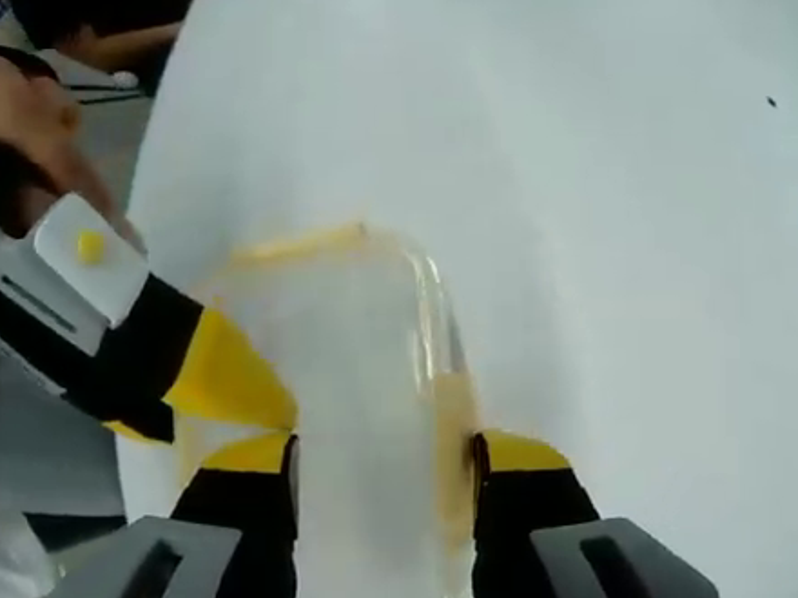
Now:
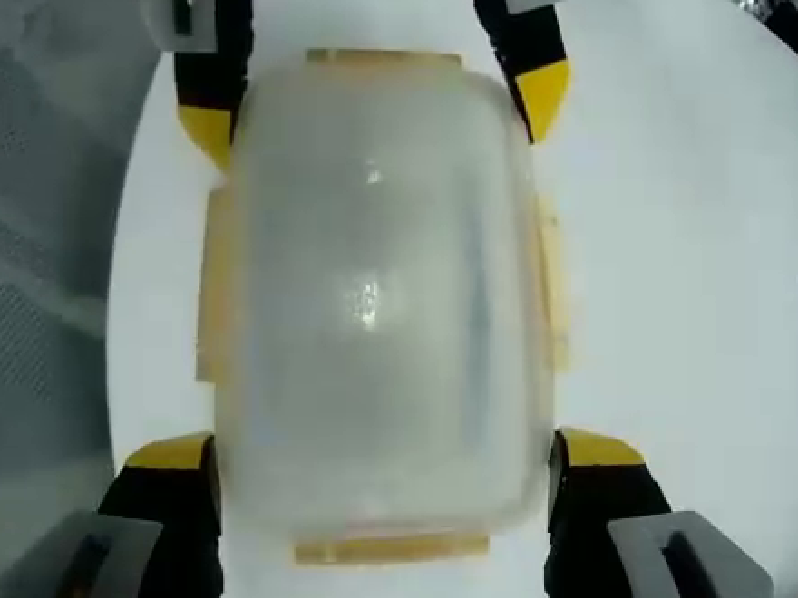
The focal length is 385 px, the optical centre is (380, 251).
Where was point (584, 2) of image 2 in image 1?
out of view
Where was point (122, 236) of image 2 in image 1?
[131, 218]
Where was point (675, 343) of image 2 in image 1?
[551, 181]
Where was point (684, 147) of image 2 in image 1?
[545, 24]
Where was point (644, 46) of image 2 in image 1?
out of view
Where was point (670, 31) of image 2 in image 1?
out of view
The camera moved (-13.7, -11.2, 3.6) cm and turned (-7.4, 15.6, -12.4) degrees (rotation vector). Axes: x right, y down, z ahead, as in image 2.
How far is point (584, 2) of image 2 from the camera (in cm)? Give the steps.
In image 1: out of view, so can't triangulate
Depth by eye ≈ 26.2 cm
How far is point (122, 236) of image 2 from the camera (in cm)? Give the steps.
In image 1: (131, 218)
Lens distortion: too large to triangulate
Depth by eye ≈ 18.2 cm
